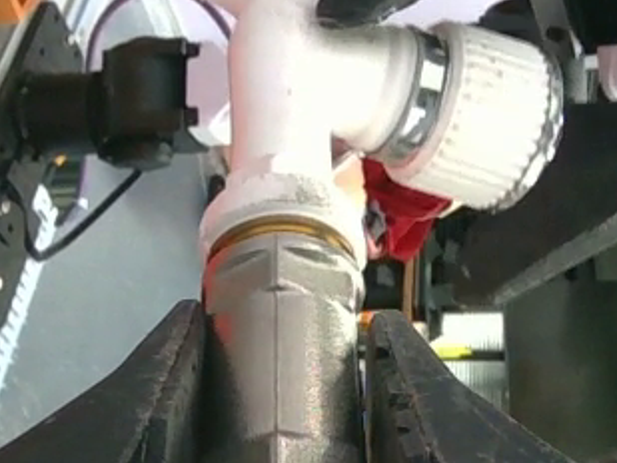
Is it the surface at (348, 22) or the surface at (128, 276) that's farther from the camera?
The surface at (128, 276).
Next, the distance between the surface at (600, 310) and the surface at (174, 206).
Roughly 3.647 m.
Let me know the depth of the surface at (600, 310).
Roughly 4.216 m.
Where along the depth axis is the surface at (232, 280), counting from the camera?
Roughly 0.128 m.
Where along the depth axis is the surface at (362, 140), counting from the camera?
Roughly 0.172 m.
